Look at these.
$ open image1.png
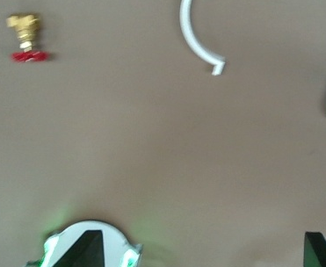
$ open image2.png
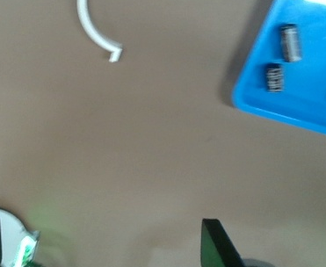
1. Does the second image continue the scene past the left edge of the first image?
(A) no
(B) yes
A
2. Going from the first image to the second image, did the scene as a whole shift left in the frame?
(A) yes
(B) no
A
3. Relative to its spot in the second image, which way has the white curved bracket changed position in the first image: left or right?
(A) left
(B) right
B
